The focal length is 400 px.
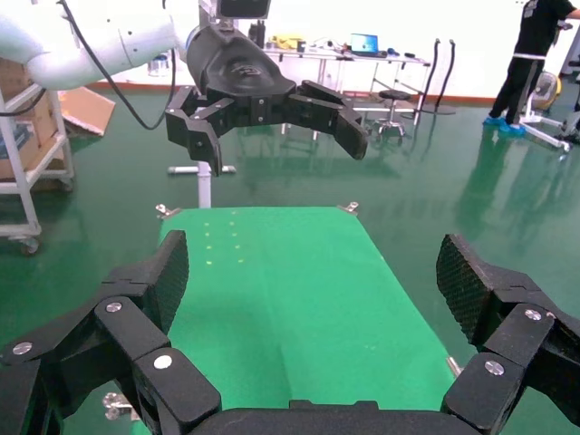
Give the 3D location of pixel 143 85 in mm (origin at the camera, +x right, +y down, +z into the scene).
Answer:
(-1439, -1296, 3888)

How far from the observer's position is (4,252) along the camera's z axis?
67.24 inches

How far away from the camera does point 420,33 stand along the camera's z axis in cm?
387.9

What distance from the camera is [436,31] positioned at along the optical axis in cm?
389.0

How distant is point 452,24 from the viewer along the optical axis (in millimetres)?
3882

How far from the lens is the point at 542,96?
375.6cm

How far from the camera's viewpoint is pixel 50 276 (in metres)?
1.581

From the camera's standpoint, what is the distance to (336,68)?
12.556 feet

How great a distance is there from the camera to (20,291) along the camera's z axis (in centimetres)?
150.3

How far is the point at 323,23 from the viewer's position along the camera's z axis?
12.128 feet
